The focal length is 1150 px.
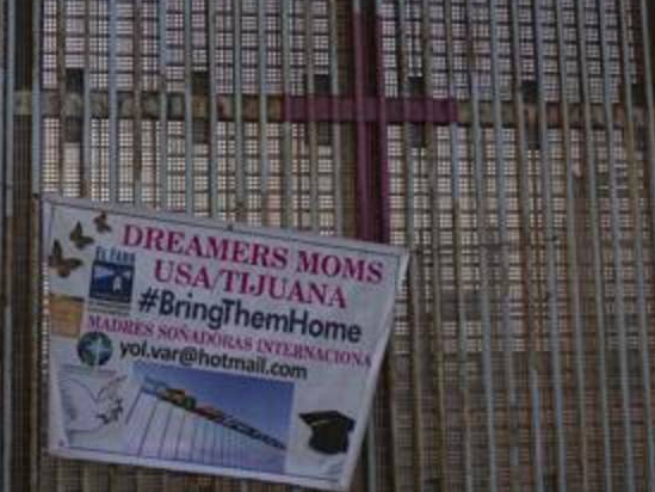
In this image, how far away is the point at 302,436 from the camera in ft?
14.3

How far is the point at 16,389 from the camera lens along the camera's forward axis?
425cm

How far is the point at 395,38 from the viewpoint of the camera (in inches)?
187

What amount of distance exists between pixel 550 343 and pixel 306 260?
1.05 m

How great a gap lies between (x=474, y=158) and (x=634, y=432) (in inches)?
49.8

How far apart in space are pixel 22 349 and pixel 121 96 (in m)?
1.06

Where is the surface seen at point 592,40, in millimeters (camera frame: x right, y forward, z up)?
(1103, 4959, 865)

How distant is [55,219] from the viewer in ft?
13.9

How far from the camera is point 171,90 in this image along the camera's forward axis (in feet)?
14.8

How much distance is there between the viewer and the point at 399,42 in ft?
15.6

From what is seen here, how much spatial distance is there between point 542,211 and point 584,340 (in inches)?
21.4

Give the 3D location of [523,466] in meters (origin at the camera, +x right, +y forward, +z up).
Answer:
(0.76, 4.64, -0.87)

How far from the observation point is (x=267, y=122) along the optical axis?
456cm

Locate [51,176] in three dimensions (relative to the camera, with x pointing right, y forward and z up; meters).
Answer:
(-1.07, 4.38, 0.27)

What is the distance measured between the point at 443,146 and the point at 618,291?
0.91 m

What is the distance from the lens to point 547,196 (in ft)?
15.7

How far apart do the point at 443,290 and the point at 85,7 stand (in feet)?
5.96

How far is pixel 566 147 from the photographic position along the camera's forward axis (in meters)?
4.82
